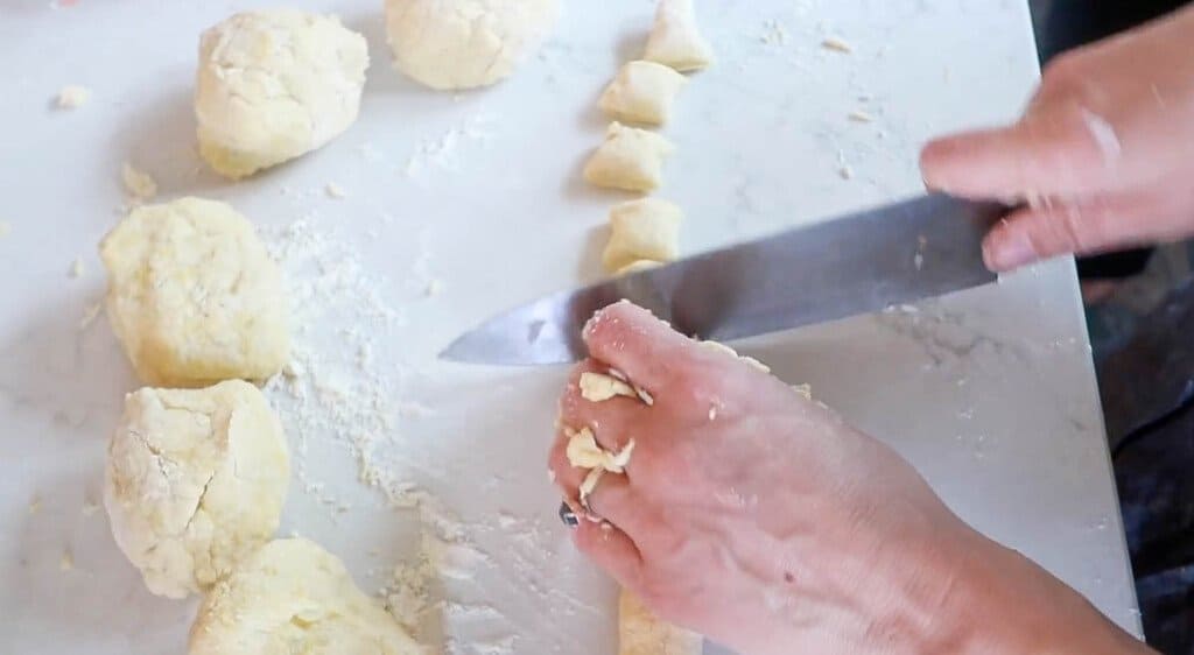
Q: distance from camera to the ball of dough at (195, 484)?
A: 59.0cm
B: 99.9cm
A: A: 59.0cm
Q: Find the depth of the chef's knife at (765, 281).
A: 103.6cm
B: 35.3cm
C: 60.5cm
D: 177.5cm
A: C: 60.5cm
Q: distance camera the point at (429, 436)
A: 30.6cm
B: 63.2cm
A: B: 63.2cm
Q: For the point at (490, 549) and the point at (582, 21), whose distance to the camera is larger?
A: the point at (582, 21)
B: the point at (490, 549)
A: A: the point at (582, 21)
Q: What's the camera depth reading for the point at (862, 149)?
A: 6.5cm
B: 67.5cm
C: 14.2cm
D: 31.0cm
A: B: 67.5cm
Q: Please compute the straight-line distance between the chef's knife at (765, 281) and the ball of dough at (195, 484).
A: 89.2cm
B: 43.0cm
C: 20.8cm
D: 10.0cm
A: C: 20.8cm
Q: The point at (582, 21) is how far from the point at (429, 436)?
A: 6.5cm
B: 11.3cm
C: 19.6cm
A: C: 19.6cm
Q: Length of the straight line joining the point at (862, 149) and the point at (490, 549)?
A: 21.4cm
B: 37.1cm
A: A: 21.4cm
